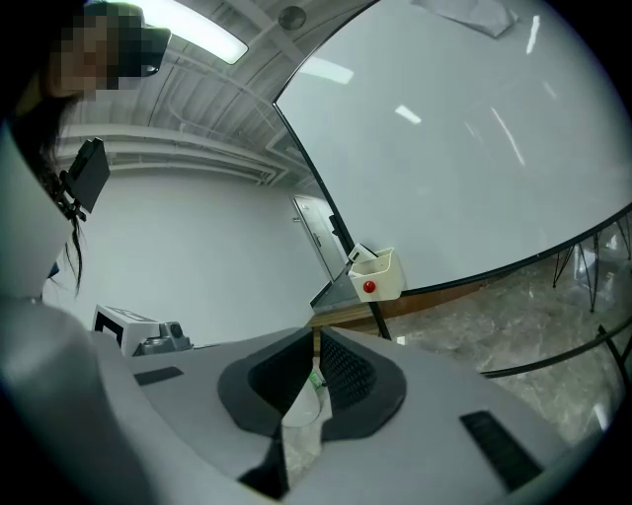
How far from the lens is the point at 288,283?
2.131 metres

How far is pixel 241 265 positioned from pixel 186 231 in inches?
28.11

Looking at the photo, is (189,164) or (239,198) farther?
(239,198)

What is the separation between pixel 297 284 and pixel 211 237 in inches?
53.52

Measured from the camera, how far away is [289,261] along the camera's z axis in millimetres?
2329

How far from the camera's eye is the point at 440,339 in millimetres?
940

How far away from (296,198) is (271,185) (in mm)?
729

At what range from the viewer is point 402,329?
1.324 m

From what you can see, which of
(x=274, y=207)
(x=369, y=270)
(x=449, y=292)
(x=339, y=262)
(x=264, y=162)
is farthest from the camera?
(x=339, y=262)

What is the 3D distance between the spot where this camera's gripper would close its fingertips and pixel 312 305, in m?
2.375

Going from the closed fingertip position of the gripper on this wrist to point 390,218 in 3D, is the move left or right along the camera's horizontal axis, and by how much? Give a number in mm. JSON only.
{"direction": "right", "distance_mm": 212}

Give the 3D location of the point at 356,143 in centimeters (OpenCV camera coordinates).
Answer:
(11.6, -31.7, 36.5)

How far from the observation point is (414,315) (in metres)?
1.419

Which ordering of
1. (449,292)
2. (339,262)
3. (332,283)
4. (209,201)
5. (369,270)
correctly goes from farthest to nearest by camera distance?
(339,262), (332,283), (209,201), (449,292), (369,270)

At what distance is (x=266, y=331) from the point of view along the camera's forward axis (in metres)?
1.553

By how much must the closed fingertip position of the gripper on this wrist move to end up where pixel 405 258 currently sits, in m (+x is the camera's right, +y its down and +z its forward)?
(0.262, -0.038, 0.288)

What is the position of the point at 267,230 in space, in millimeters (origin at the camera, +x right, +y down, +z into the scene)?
(-754, -356, 2199)

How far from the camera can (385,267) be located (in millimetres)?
393

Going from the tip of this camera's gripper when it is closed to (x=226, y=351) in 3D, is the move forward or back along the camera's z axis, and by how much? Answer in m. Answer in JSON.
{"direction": "back", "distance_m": 0.034}

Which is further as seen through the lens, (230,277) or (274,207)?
(274,207)

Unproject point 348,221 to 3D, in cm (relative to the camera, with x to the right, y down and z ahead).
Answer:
(10.2, -10.5, 47.3)

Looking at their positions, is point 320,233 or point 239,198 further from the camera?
point 320,233

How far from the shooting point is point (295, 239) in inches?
105.11

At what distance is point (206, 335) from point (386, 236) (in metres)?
1.562

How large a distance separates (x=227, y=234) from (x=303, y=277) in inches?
52.49

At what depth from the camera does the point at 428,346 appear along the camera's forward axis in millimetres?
964

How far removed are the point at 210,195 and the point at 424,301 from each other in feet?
9.242
